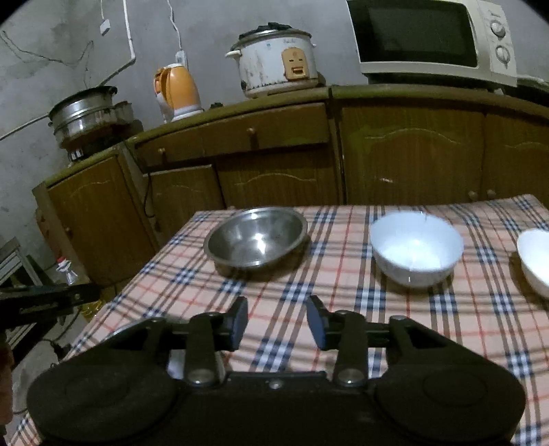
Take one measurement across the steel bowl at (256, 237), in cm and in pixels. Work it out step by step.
True size ≈ 16.2 cm
Edge pixels: (206, 254), (306, 221)
Size in pixels = √((306 - 206)² + (254 - 221)²) = 105 px
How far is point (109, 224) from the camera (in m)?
0.898
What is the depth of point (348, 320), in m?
0.089
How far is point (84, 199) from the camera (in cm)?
80.8
